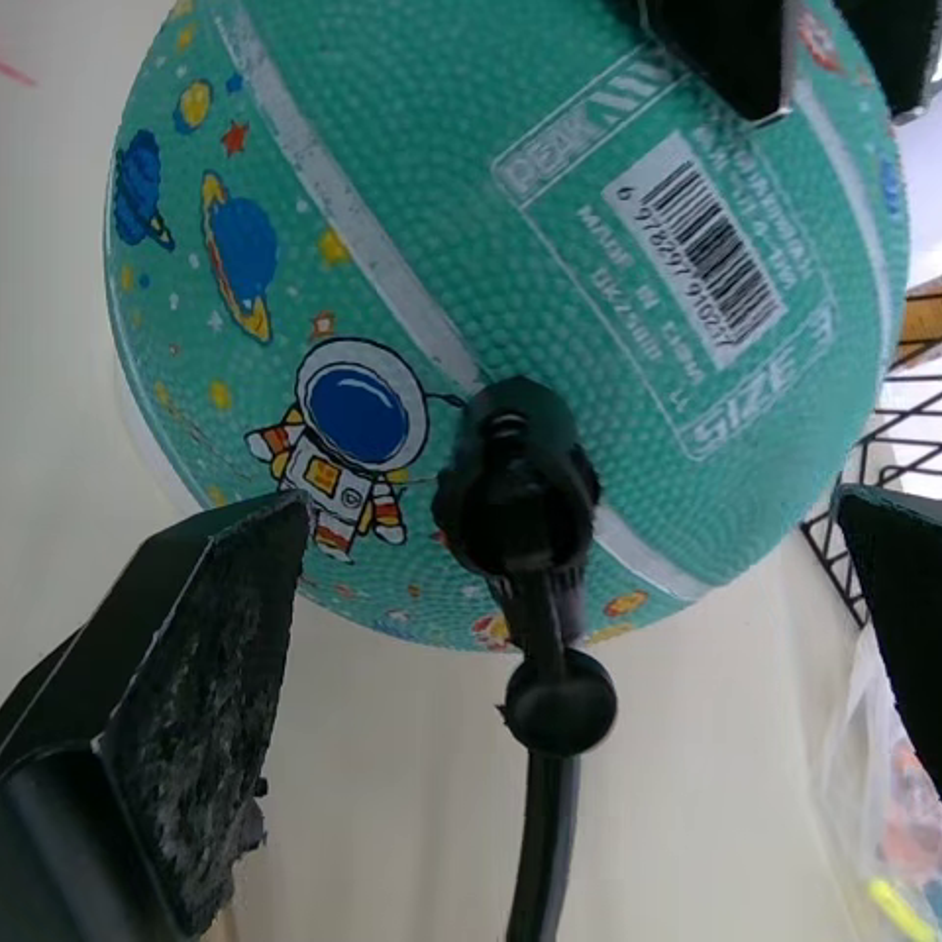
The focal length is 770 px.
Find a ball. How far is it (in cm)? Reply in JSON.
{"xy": [383, 210], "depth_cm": 9.8}
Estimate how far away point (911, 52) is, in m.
0.142
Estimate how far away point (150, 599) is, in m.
0.066
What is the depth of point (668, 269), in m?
0.100
